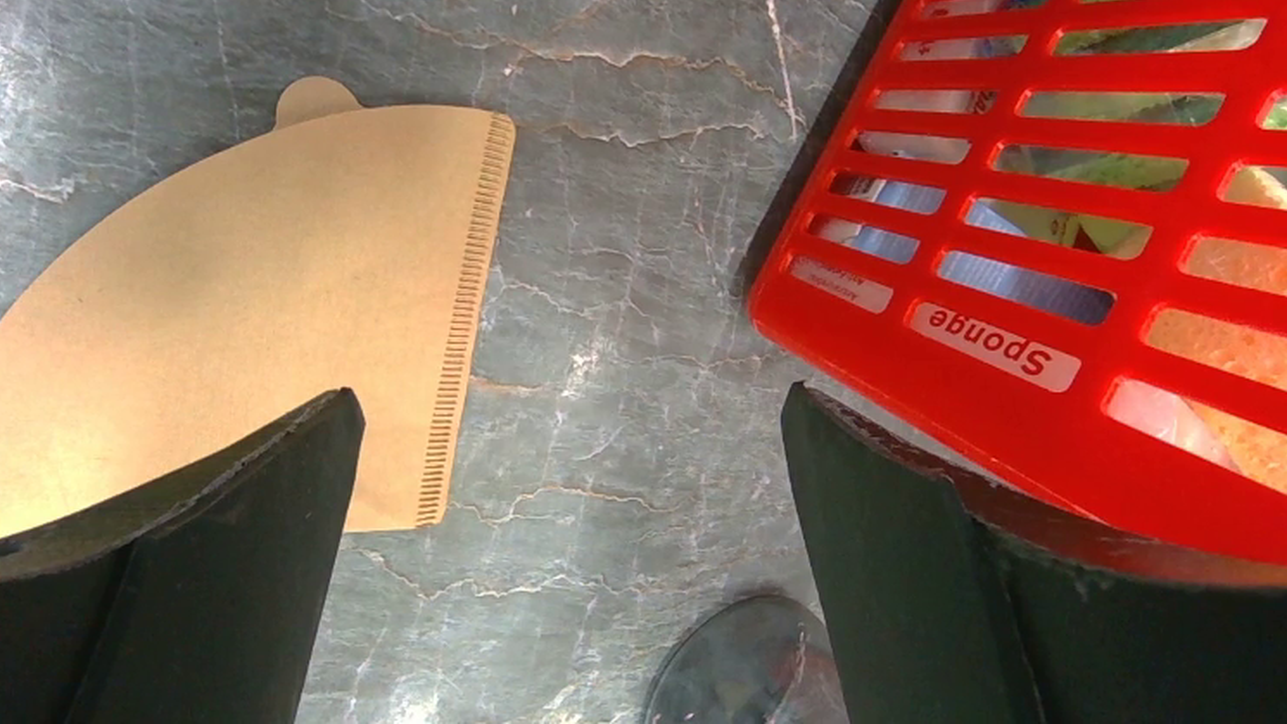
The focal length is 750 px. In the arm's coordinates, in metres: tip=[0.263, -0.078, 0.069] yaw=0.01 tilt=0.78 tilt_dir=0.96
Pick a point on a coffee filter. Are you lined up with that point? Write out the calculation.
Coffee filter: at (234, 311)
Going straight down, the gripper lands at: (460, 327)
Gap right in the image ≈ -0.054 m
Gap up in the image ≈ 0.013 m
Image right, in the arm's axes = (cos(yaw), sin(yaw)) = (cos(0.01), sin(0.01)) = (1.000, 0.010)
Image up, in the arm's axes = (-sin(yaw), cos(yaw)) = (-0.010, 1.000)
Move = gap right × image right + gap up × image up = -0.054 × (1.000, 0.010) + 0.013 × (-0.010, 1.000) = (-0.054, 0.012) m
New position = tip + move = (0.263, -0.078) + (-0.054, 0.012) = (0.209, -0.066) m
Length of the move = √((-0.054)² + 0.012²) = 0.055 m
Lined up (within 0.02 m)? 0.055 ≥ 0.02, so no
